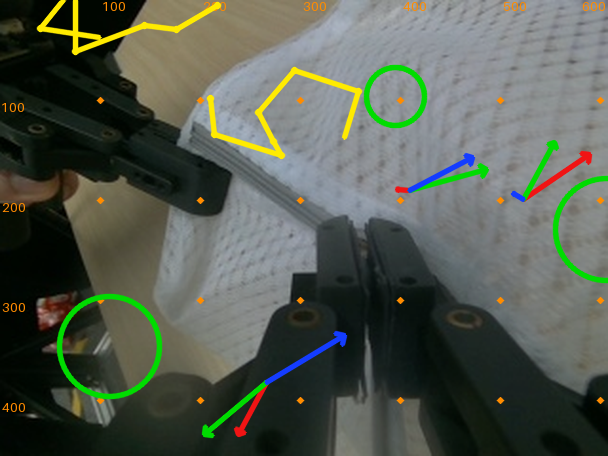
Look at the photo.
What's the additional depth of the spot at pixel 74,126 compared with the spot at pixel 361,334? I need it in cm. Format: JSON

{"estimate_cm": 5.5}

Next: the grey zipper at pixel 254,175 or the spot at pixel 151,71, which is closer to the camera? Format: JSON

{"estimate": "grey zipper at pixel 254,175"}

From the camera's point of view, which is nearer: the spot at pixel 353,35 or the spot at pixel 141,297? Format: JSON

{"estimate": "spot at pixel 353,35"}

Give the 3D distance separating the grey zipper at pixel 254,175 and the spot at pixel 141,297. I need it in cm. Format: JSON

{"estimate_cm": 15.6}

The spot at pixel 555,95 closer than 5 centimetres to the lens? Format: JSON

{"estimate": false}

